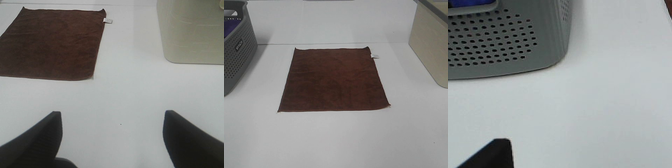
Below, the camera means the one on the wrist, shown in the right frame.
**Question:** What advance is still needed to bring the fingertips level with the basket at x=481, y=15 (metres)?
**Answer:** 0.281

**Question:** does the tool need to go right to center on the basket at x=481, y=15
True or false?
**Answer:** false

